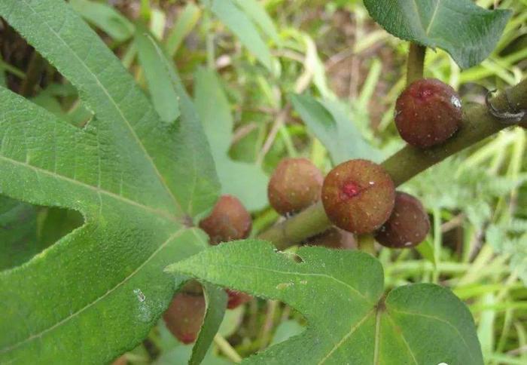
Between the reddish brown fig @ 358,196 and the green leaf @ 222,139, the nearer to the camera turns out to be the reddish brown fig.
